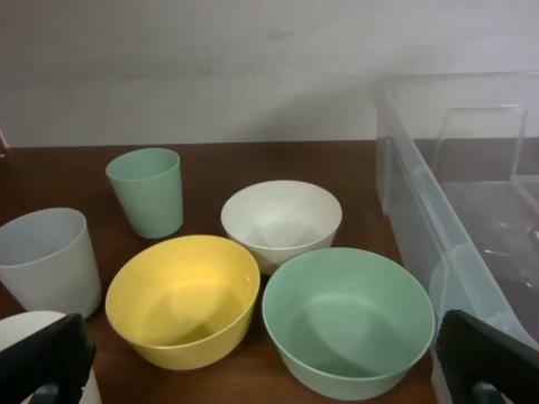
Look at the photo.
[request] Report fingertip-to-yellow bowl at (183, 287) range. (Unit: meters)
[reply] 0.234 meters
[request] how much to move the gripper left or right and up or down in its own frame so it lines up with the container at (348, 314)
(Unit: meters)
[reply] 0.067 meters right, then 0.147 meters down
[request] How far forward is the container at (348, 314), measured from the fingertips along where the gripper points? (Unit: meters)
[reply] 0.163 meters
